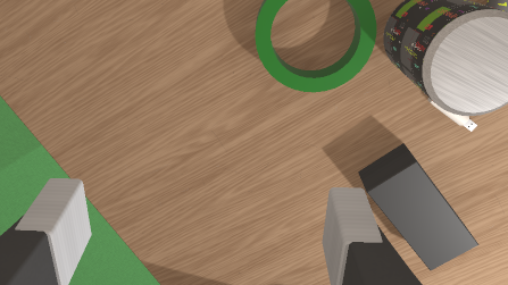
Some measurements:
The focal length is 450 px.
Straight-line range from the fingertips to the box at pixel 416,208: 35cm.
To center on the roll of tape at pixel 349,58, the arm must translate right.
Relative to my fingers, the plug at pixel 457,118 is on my right.
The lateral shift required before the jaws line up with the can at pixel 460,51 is 15cm right.
